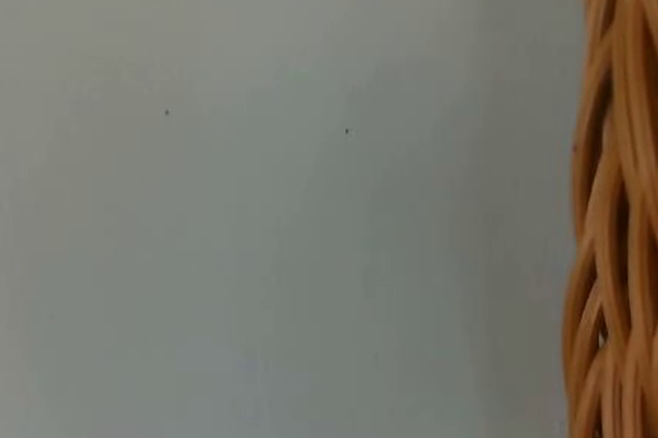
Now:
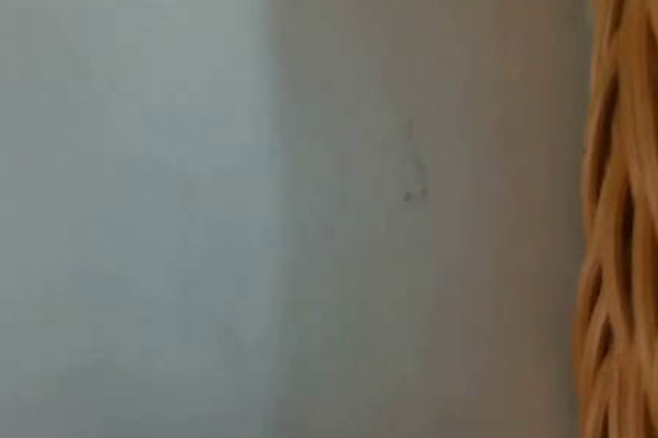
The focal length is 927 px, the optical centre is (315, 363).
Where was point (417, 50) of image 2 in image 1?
out of view
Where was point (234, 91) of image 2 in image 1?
out of view
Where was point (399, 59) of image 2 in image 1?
out of view
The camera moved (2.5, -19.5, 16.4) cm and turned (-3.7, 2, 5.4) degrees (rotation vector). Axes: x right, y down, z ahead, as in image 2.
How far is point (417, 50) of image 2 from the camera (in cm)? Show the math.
Match in image 1: out of view, so can't triangulate
Depth by eye ≈ 14.4 cm
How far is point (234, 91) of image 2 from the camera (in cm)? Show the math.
Match in image 1: out of view, so can't triangulate
Depth by eye ≈ 13.3 cm
